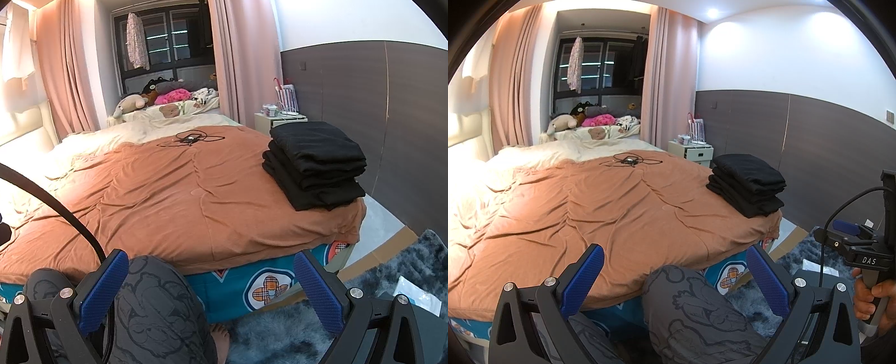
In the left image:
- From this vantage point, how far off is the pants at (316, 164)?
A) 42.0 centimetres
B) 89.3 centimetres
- A) 42.0 centimetres
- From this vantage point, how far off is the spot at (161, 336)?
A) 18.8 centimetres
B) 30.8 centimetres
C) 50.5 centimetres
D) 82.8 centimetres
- A) 18.8 centimetres
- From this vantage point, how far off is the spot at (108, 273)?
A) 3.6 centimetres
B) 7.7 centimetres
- B) 7.7 centimetres
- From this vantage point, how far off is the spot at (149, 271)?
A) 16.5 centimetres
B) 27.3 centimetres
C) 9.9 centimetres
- B) 27.3 centimetres
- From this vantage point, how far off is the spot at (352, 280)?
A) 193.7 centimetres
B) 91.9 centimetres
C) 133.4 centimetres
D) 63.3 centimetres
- D) 63.3 centimetres
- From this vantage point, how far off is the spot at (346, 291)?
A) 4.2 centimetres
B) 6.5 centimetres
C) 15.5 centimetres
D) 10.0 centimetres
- B) 6.5 centimetres
